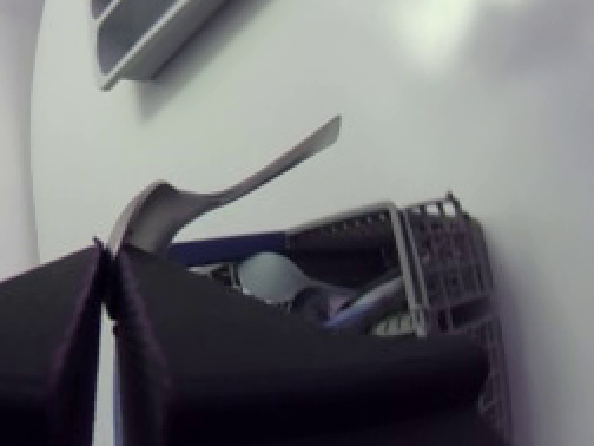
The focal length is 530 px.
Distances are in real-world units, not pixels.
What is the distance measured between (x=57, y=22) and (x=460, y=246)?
763 millimetres

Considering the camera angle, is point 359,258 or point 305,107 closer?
point 359,258

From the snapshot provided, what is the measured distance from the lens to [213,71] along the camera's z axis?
19.72 inches

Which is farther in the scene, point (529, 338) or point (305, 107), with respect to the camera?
point (305, 107)

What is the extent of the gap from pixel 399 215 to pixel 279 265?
65 mm

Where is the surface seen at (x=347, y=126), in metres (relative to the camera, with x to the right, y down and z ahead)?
(0.039, -0.070, 0.400)

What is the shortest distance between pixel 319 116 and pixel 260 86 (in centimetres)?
7.5

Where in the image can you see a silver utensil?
(293, 154)

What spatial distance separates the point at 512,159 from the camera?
1.041 feet

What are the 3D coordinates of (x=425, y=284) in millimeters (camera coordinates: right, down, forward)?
(55, 26, 219)

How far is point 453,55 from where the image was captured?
0.34 metres

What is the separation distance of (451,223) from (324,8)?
0.783 feet

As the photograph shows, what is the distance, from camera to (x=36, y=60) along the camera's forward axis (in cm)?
80.4

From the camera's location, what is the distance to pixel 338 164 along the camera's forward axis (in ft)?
1.33

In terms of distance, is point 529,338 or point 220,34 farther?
point 220,34

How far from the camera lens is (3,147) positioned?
0.78 m

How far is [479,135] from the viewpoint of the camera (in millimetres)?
332

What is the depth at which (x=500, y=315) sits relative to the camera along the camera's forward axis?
317mm
